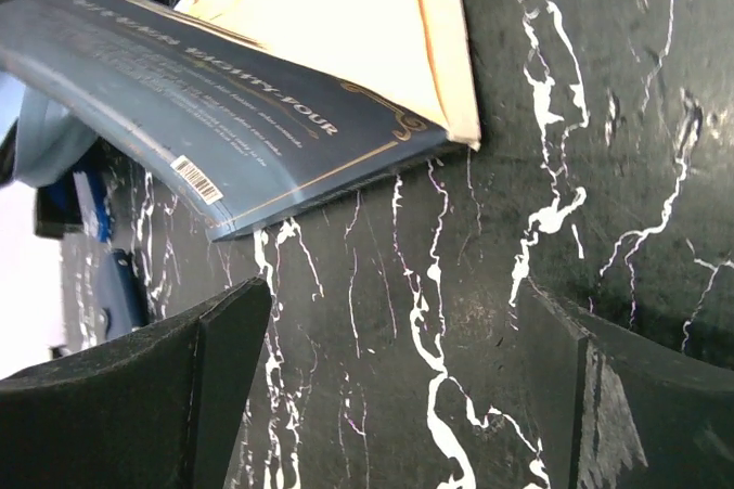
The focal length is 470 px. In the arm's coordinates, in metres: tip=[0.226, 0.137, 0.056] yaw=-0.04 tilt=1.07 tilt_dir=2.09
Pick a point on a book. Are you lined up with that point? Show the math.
Book: at (223, 137)
Where the gripper would land if lowered vertically: (477, 275)
Offset right in the picture ≈ -0.106 m
Offset up in the picture ≈ 0.060 m
Picture right, in the arm's axes = (cos(yaw), sin(yaw)) = (cos(-0.04), sin(-0.04)) = (0.999, -0.040)
Picture up, in the arm's axes = (-sin(yaw), cos(yaw)) = (0.040, 0.999)
Move = offset right × picture right + offset up × picture up = -0.106 × (0.999, -0.040) + 0.060 × (0.040, 0.999) = (-0.103, 0.064) m
New position = tip + move = (0.226, 0.137) + (-0.103, 0.064) = (0.123, 0.201) m
Distance to move = √((-0.103)² + 0.064²) = 0.121 m
Lined up (within 0.02 m)? 0.121 ≥ 0.02, so no
